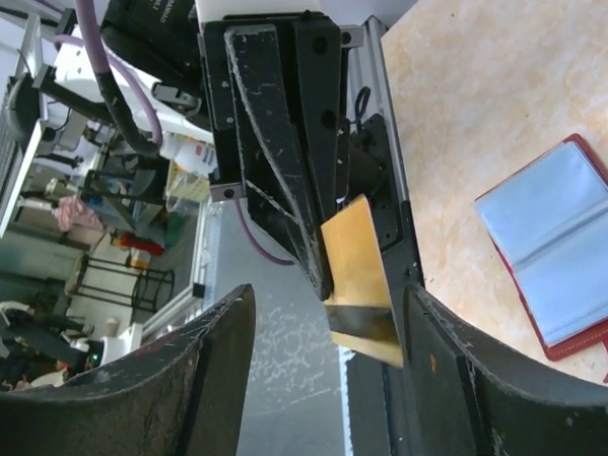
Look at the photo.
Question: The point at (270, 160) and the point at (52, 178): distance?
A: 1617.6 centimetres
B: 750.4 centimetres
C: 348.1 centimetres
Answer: C: 348.1 centimetres

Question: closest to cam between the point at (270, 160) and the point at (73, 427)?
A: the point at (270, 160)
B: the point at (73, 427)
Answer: B: the point at (73, 427)

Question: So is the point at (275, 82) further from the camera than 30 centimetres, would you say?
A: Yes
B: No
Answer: B: No

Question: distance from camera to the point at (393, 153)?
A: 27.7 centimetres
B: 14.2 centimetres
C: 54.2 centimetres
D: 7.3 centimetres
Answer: C: 54.2 centimetres

